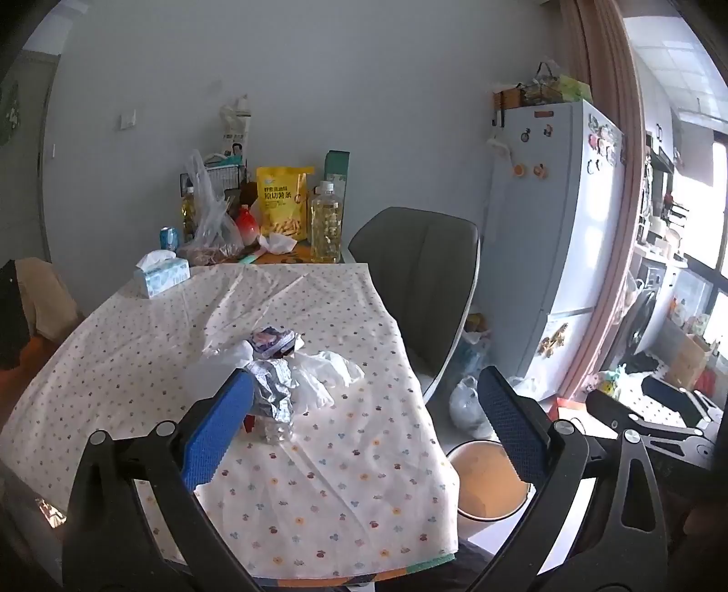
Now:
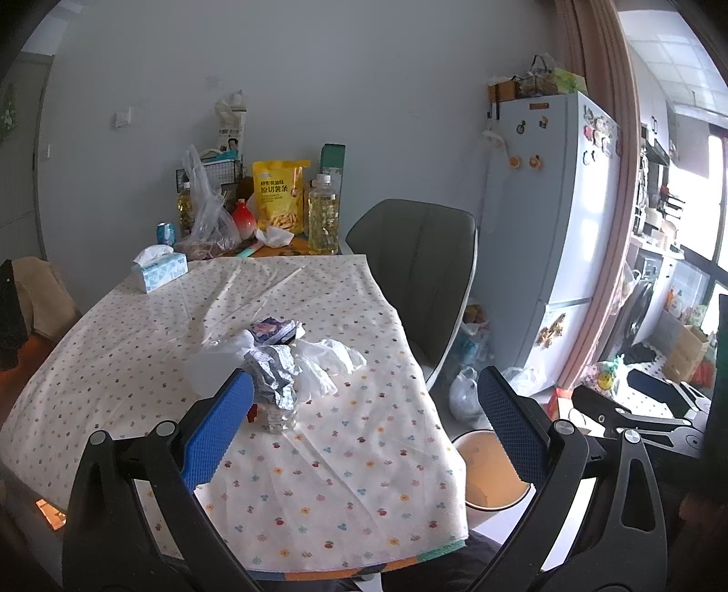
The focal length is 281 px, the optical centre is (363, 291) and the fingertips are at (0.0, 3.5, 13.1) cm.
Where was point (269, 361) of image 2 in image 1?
[266, 375]
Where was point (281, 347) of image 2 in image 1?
[278, 361]
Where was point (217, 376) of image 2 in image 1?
[217, 381]
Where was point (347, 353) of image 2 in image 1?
[345, 366]
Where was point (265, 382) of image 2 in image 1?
[261, 395]
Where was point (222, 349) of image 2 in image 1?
[221, 360]
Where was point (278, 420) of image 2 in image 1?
[274, 431]
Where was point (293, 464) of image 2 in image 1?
[288, 475]
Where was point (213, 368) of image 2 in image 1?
[212, 378]
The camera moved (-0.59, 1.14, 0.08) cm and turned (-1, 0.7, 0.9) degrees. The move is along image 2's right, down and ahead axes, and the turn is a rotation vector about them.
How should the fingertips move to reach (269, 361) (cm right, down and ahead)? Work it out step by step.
Same point in image 1: (266, 375)
Lens distortion: too large to triangulate
Depth by eye ~ 24.2 cm
Right of the camera ~ -8.7 cm
Down from the camera ~ 6.5 cm
Offset = (right, down, depth) - fingertips = (-8.7, 6.5, 24.2) - (0.0, 3.5, 13.1) = (-8.7, 3.0, 11.1) cm
Would closing now pinch that exact spot? no
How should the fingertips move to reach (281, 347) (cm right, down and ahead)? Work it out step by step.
Same point in image 1: (278, 361)
Lens distortion: too large to triangulate
Depth by eye ~ 25.6 cm
Right of the camera ~ -7.8 cm
Down from the camera ~ 5.3 cm
Offset = (right, down, depth) - fingertips = (-7.8, 5.3, 25.6) - (0.0, 3.5, 13.1) = (-7.8, 1.8, 12.5) cm
Would closing now pinch that exact spot? no
